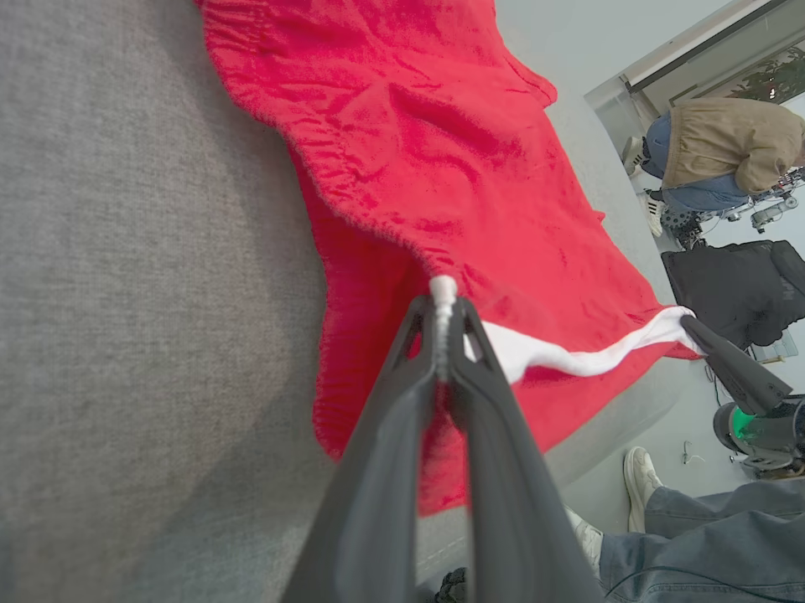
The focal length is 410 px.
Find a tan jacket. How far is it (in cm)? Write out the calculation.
Location: (738, 136)
Edges: (734, 174), (740, 99)
Size in pixels = √((740 - 734)² + (174 - 99)²) = 75 px
Actual size ≈ 30.7 cm
Depth = focal length · actual size / size in pixels = 410 · 30.7 / 75 = 167.8 cm
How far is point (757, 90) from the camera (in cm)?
283.0
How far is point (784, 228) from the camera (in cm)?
239.4
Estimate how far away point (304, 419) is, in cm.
12.3
